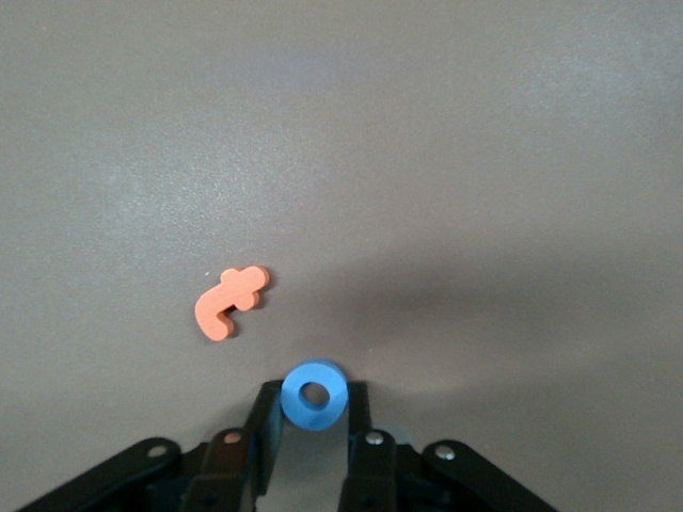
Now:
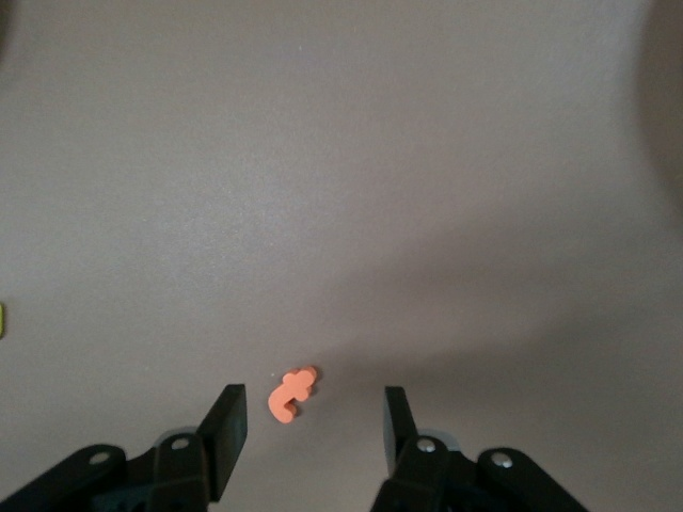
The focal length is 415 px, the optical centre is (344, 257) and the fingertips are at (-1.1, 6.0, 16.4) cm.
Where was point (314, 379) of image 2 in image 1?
[264, 282]
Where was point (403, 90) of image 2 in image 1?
out of view
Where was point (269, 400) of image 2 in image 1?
[197, 305]
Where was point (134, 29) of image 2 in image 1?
out of view
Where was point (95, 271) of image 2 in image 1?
out of view
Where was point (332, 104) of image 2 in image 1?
out of view
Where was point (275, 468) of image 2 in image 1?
[192, 408]
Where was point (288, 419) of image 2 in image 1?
[220, 337]
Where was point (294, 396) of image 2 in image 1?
[234, 302]
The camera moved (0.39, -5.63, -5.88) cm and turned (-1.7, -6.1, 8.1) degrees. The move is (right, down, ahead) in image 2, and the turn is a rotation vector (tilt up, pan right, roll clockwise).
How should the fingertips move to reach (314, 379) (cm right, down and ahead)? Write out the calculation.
In image 1: (264, 282)
Lens distortion: small
With the camera's turn undone = (264, 282) rotated by (1.7, 6.1, -8.1) degrees = (312, 277)
Shift in y = 277 − 379 = -102 px
Pixels from centre = 277 − 257 = 20 px
Depth = (focal length × move down − pixels from centre × move ahead) / shift = (415 × (-5.63) − 20 × (-5.88)) / (-102) = (-2336.45 − (-117.6)) / (-102) = -2218.85 / (-102) = 21.8 cm
Right of the camera = (x − centre x) × depth / focal length = (314 − 344) × 21.8 / 415 = -1.6 cm
Down from the camera = (y − centre y) × depth / focal length = (379 − 257) × 21.8 / 415 = 6.4 cm
Offset = (right, down, depth) − fingertips = (-1.6, 6.4, 21.8) − (-1.1, 6.0, 16.4) = (-0.5, 0.4, 5.4) cm
Would closing now pinch that exact spot? no
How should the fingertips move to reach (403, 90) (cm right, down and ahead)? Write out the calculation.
In image 1: out of view, so can't triangulate
Depth by eye ≈ 20.8 cm
Right of the camera = (x − centre x) × depth / focal length = (403 − 344) × 20.8 / 415 = 3.0 cm
Down from the camera = (y − centre y) × depth / focal length = (90 − 257) × 20.8 / 415 = -8.4 cm
Offset = (right, down, depth) − fingertips = (3.0, -8.4, 20.8) − (-1.1, 6.0, 16.4) = (4.1, -14.4, 4.4) cm
Would closing now pinch that exact spot? no
